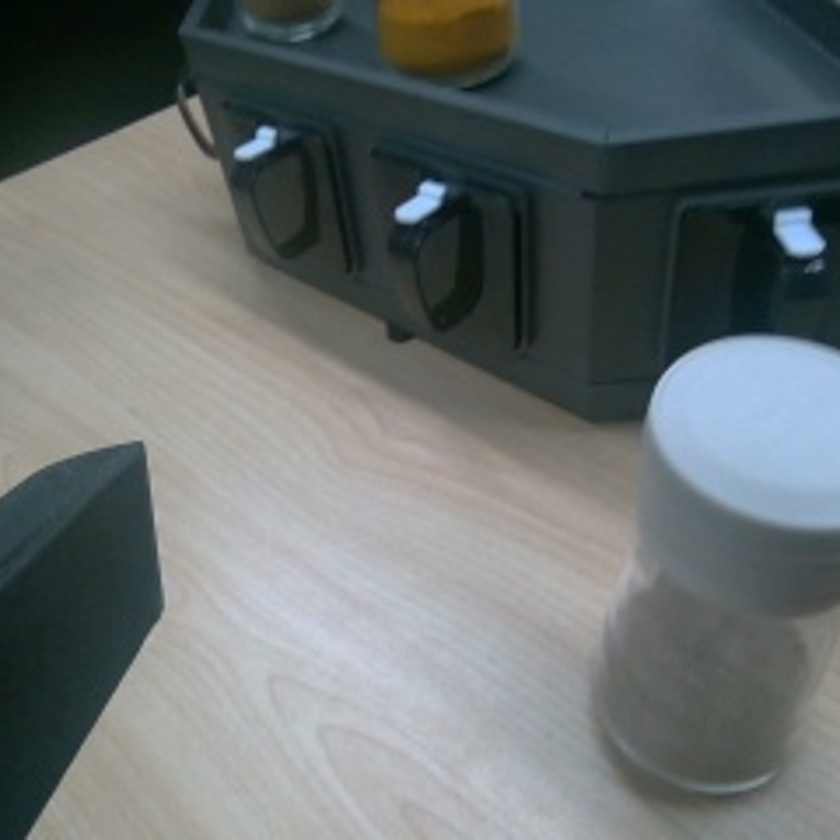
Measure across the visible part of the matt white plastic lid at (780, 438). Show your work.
Real size ~ 6.5 cm
Endpoints: (703, 594), (827, 346)
Size in pixels = sqrt((827 - 703)**2 + (594 - 346)**2) = 277 px
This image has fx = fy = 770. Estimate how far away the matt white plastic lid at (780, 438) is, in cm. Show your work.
Distance = focal length * real size / size in pixels = 770 * 6.5 / 277 = 18.1 cm
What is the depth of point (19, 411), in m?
0.409
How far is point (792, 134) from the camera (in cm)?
26.0
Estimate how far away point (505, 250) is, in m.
0.313
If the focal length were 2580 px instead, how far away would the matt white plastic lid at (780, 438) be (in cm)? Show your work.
Distance = focal length * real size / size in pixels = 2580 * 6.5 / 277 = 60.5 cm
